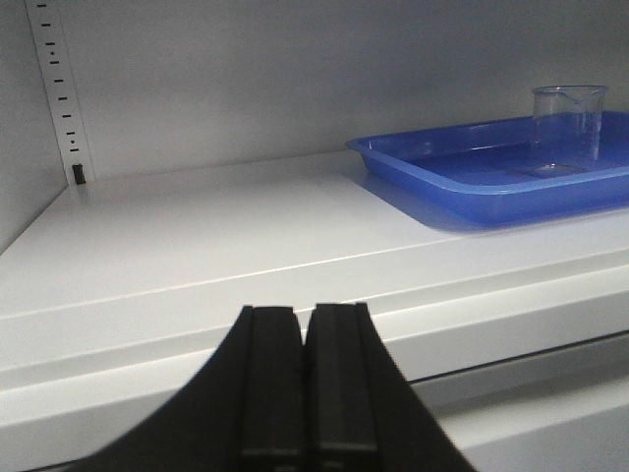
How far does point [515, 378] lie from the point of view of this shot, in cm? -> Approx. 24.7 cm
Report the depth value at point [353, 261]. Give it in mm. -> Approx. 293 mm
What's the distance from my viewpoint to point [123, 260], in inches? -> Approx. 12.8 in
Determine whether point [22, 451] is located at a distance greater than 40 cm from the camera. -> No
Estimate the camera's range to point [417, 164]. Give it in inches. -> Approx. 20.4 in
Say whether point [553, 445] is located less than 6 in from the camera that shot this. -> No
